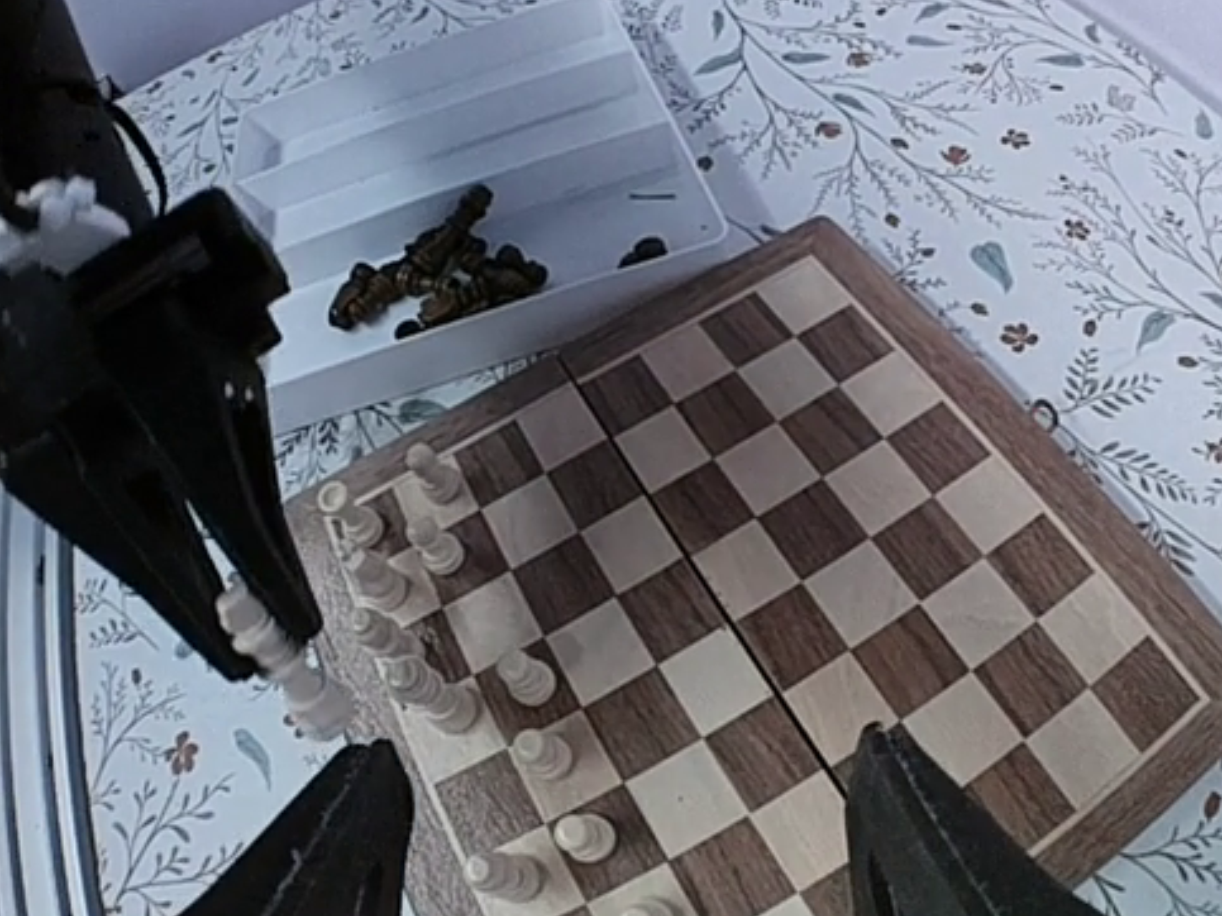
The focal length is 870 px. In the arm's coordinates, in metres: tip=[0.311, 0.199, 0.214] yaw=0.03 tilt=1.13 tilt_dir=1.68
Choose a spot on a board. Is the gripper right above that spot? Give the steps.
Board: at (772, 522)
Spot straight below the gripper: (723, 871)
Gap right in the image ≈ 0.026 m
Gap up in the image ≈ 0.122 m
Image right, in the arm's axes = (cos(yaw), sin(yaw)) = (cos(0.03), sin(0.03)) = (1.000, 0.030)
Image up, in the arm's axes = (-sin(yaw), cos(yaw)) = (-0.030, 1.000)
Move = gap right * image right + gap up * image up = 0.026 * (1.000, 0.030) + 0.122 * (-0.030, 1.000) = (0.022, 0.123) m
New position = tip + move = (0.311, 0.199) + (0.022, 0.123) = (0.333, 0.322) m
Distance to move = sqrt(0.022^2 + 0.123^2) = 0.125 m
Lined up (within 0.02 m)? 0.125 >= 0.02, so no
